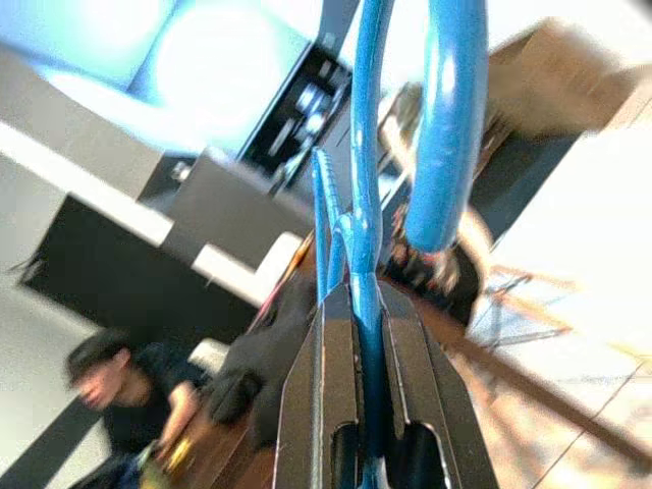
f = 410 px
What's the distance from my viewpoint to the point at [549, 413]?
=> Approximately 67.7 cm.
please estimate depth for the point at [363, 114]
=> About 9.8 cm.
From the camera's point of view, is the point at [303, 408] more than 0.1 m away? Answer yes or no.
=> No.
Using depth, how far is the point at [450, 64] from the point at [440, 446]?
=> Approximately 5.7 cm.
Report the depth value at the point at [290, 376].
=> Looks like 7.6 cm.
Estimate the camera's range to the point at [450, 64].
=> I'd say 6.1 cm.
